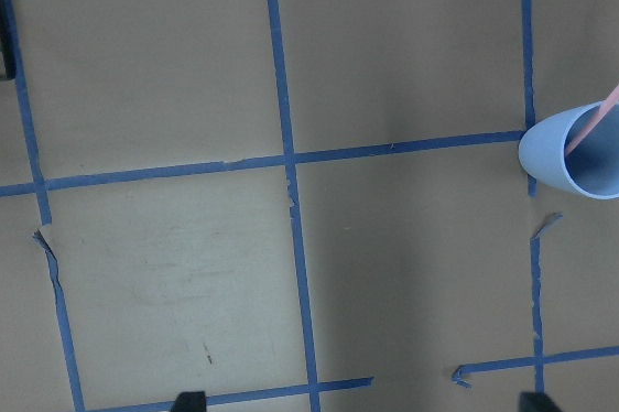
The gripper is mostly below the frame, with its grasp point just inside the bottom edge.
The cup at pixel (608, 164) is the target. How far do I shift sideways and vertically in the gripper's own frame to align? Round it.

24 cm to the right, 7 cm up.

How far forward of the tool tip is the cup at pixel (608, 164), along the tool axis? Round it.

Roughly 31 cm.

